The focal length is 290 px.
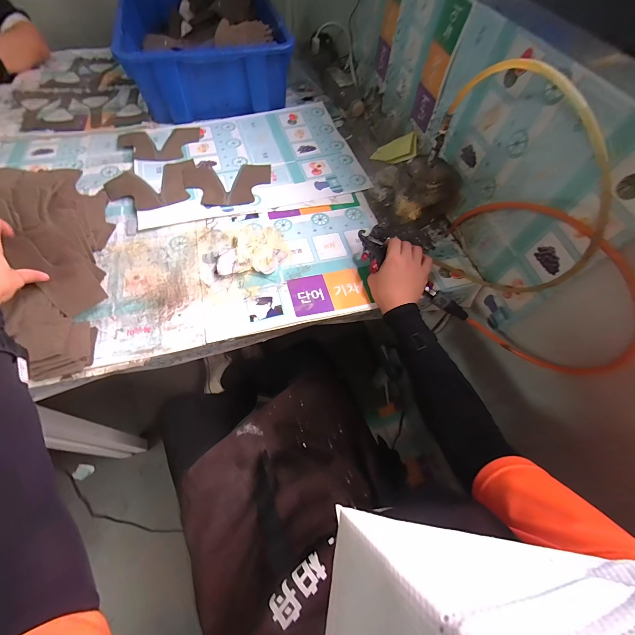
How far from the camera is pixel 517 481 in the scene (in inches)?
12.18

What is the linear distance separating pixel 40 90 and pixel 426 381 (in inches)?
50.86

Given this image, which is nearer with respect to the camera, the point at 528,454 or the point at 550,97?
the point at 550,97

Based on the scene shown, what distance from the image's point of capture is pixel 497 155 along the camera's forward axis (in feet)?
1.617

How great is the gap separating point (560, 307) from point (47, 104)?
130.7 cm

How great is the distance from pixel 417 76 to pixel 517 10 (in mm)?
239

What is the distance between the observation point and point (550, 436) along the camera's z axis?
19.56 inches

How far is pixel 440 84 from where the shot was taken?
23.30 inches

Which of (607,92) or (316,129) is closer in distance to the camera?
(607,92)

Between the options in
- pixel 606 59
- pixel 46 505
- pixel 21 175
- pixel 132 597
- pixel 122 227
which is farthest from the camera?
pixel 132 597

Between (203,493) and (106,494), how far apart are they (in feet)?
2.307

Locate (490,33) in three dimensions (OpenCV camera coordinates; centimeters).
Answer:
(28.1, -46.2, 47.9)

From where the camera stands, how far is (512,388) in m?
0.559

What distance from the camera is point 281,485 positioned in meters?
0.517

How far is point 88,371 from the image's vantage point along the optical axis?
0.455m

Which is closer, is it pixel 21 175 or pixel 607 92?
pixel 607 92

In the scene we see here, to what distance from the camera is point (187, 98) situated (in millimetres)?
768

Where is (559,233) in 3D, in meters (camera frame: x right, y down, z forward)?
(0.333, -0.115, 0.406)

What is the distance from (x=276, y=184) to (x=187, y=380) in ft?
2.598

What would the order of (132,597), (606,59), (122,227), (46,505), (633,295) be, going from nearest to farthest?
(46,505), (633,295), (606,59), (122,227), (132,597)

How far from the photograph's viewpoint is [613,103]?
0.334 meters

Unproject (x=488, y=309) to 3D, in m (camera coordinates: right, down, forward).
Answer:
(0.329, -0.016, 0.567)

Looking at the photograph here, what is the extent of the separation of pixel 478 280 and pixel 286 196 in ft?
1.439
